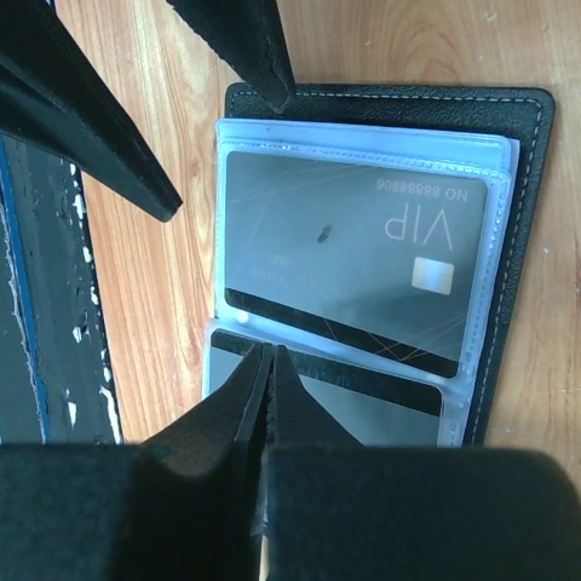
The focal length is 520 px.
| required jaw opening for the grey credit card at pixel column 354, row 236 | 5.2cm |
| the grey credit card at pixel column 354, row 236 camera depth | 15.0cm |
| range to the card holder at pixel column 511, row 114 | 12.6cm |
